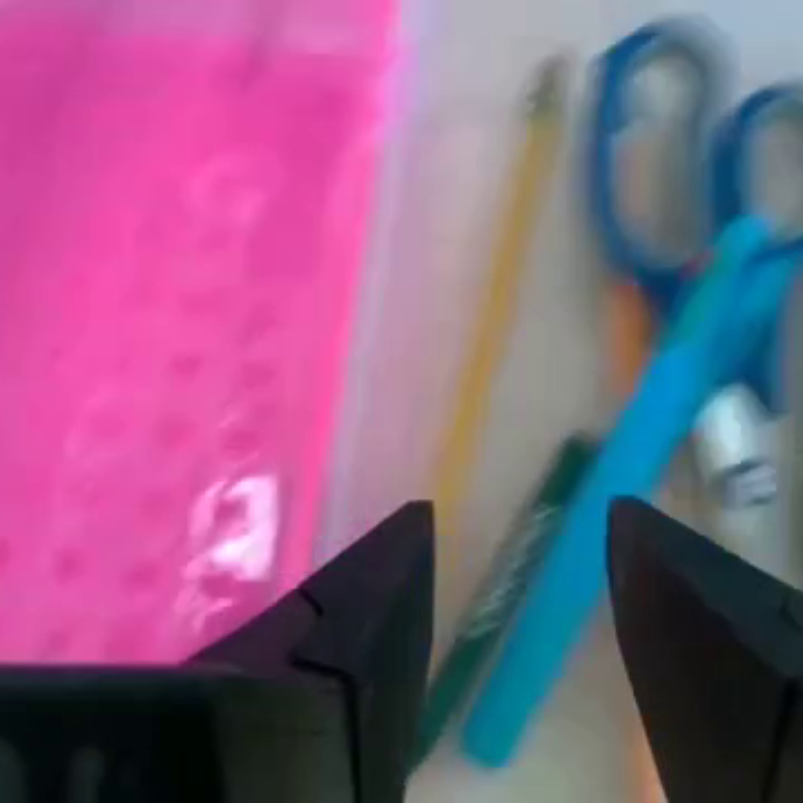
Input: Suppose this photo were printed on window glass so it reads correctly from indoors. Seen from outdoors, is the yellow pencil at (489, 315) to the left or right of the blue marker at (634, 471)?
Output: right
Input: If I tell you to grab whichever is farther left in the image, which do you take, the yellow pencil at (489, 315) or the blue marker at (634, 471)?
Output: the yellow pencil
